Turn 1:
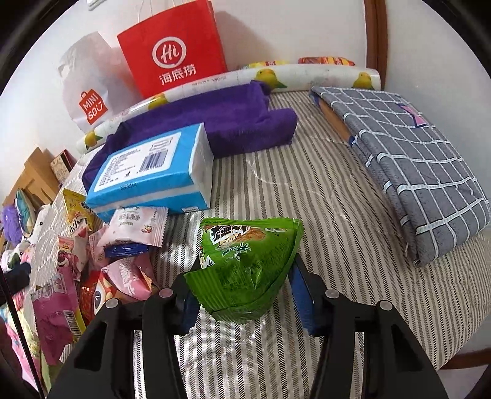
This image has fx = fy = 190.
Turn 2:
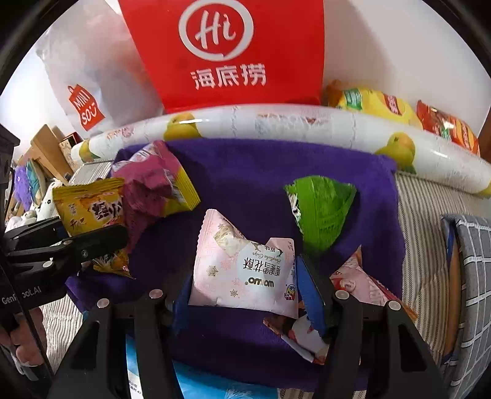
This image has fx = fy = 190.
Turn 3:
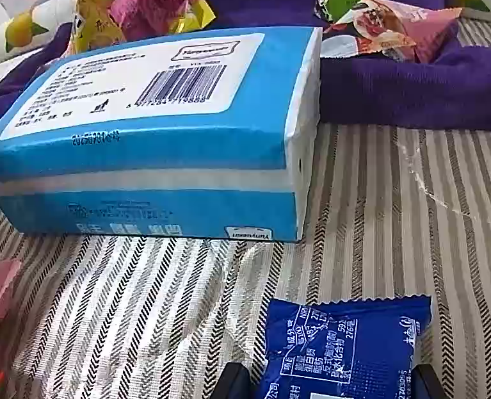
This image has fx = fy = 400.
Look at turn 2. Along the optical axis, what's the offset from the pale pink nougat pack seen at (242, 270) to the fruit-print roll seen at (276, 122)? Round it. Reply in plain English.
From the camera, the fruit-print roll seen at (276, 122) is more distant than the pale pink nougat pack seen at (242, 270) by 3 in.
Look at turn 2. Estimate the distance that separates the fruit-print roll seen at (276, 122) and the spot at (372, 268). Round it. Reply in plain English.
Between the fruit-print roll seen at (276, 122) and the spot at (372, 268), the distance is 6 in.
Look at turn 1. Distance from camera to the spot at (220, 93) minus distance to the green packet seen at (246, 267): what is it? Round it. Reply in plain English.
The range offset of the spot at (220, 93) beyond the green packet seen at (246, 267) is 10 in.
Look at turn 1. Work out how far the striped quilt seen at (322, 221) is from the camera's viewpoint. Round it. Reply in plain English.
The distance from the camera to the striped quilt seen at (322, 221) comes out to 7 in.
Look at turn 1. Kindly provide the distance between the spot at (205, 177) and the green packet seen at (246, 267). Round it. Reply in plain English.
The green packet seen at (246, 267) lies at a distance from the spot at (205, 177) of about 5 in.
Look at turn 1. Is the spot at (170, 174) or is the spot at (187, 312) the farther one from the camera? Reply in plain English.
Measured from the camera, the farther of the spot at (170, 174) and the spot at (187, 312) is the spot at (170, 174).
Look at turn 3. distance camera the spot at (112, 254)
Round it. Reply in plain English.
The range from the camera to the spot at (112, 254) is 7 in.
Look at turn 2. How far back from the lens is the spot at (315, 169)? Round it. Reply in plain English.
From where the picture was taken, the spot at (315, 169) is about 7 in away.
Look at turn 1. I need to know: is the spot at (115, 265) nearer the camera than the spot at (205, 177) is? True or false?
True
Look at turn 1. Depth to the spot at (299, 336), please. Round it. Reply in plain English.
The camera sees the spot at (299, 336) at a depth of 5 in.
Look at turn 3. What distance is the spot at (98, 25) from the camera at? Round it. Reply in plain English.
From the lens, the spot at (98, 25) is about 9 in away.
